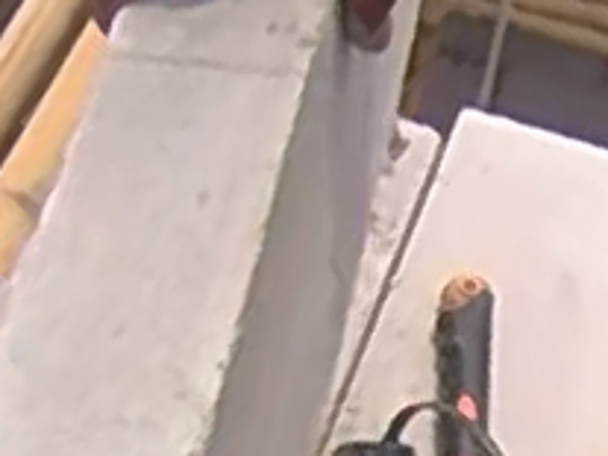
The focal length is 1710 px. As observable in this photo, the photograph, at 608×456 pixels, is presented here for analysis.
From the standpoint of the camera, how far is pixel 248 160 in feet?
1.83

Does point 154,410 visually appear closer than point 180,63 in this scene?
Yes

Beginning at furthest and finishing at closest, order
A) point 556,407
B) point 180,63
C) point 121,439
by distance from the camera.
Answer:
point 556,407 → point 180,63 → point 121,439

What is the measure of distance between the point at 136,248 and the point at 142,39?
9.3cm

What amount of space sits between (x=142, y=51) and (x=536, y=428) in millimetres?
412

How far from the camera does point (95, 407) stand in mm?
499

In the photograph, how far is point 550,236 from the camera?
104.1 centimetres

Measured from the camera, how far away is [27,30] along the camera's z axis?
58.37 inches

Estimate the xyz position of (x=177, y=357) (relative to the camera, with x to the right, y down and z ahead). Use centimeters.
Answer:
(-3.7, 3.8, 50.5)

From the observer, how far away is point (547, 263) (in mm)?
1028

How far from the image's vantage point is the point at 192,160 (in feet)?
1.85

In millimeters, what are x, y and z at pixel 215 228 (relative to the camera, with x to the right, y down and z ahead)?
(-28, 0, 541)

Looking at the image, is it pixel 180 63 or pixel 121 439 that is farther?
pixel 180 63

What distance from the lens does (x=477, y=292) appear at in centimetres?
97.2

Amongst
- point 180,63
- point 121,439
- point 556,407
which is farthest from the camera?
point 556,407

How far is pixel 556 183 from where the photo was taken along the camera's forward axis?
1.07 metres

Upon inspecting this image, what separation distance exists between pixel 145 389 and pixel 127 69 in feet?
0.46

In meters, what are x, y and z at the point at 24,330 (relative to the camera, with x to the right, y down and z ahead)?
(-0.085, 0.031, 0.516)

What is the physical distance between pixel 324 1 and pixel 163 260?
0.408 ft

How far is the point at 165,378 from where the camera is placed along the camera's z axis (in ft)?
1.65

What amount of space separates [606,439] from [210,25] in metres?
0.42

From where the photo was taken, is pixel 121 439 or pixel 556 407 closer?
pixel 121 439

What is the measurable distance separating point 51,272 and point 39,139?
0.81 m
